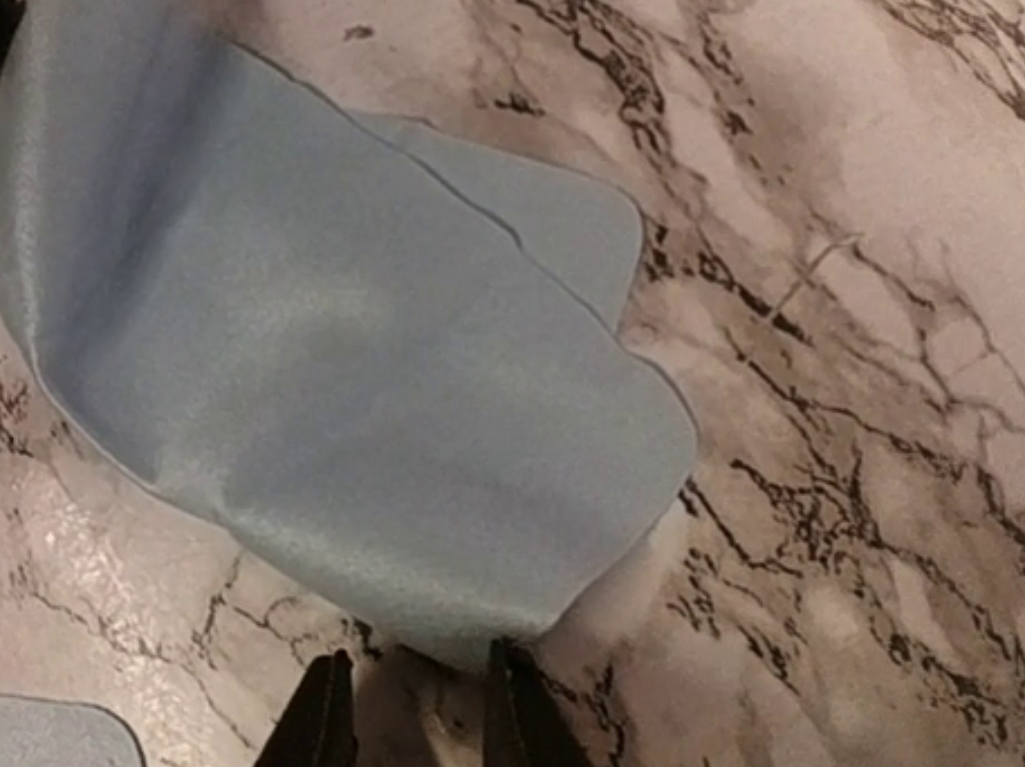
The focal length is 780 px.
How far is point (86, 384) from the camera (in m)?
0.114
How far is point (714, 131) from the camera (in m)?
0.117
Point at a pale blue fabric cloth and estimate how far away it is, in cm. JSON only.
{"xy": [366, 371], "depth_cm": 11.0}
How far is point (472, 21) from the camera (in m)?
0.130
